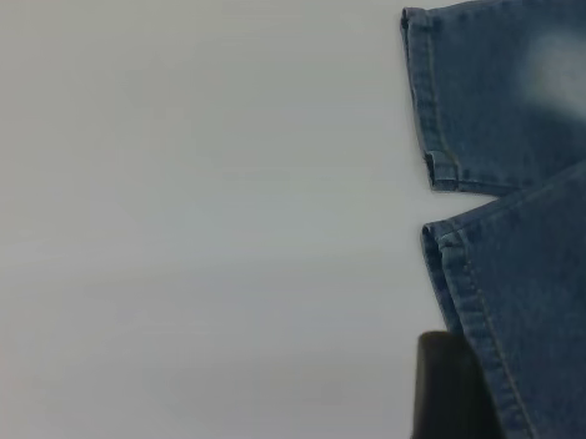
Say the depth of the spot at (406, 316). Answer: That's 469 mm.
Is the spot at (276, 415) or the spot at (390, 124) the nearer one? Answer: Should be the spot at (276, 415).
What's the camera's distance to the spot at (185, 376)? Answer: Around 452 mm.
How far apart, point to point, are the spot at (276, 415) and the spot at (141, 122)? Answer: Approximately 256 mm.
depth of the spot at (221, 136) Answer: I'd say 568 mm.
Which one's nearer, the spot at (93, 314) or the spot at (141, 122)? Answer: The spot at (93, 314) is nearer.
